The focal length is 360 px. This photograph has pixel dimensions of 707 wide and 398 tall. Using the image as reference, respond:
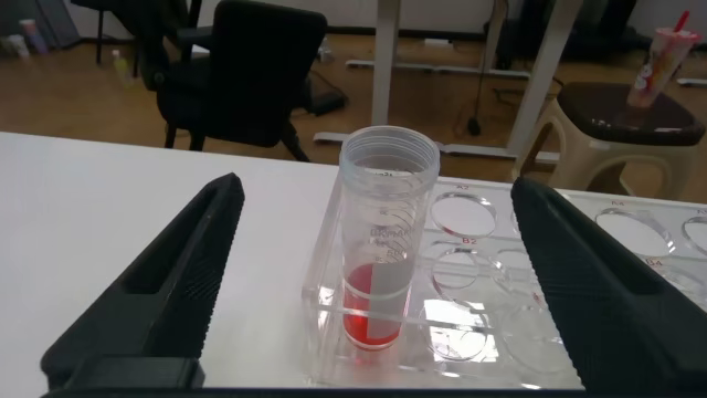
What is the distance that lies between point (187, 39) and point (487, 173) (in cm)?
119.5

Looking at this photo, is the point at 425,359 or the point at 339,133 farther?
the point at 339,133

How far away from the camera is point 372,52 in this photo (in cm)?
256.9

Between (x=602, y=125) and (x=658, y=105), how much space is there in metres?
0.204

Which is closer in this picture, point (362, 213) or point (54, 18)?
point (362, 213)

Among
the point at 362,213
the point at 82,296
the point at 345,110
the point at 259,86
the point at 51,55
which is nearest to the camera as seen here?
the point at 362,213

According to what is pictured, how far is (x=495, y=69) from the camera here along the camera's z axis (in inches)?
90.49

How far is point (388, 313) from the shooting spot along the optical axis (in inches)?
5.14

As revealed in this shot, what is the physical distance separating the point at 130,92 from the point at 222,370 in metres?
2.336

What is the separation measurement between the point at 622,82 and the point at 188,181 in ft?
8.973

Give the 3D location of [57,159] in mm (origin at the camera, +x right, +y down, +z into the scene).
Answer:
(-259, -38, 314)

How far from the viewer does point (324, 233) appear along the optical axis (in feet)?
0.492

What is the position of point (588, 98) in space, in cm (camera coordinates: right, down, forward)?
(64.1, -28.0, 95.9)

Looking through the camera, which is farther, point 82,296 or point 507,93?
point 507,93

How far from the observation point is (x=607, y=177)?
3.956 ft

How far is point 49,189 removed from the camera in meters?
0.283

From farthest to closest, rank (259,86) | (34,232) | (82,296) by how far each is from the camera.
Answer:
1. (259,86)
2. (34,232)
3. (82,296)

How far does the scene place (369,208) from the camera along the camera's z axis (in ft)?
0.361

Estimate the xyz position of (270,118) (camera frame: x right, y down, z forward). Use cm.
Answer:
(-20.2, -21.1, 90.0)

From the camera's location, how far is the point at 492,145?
1643mm

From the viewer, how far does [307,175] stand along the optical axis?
11.74 inches

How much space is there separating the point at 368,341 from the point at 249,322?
0.078 metres
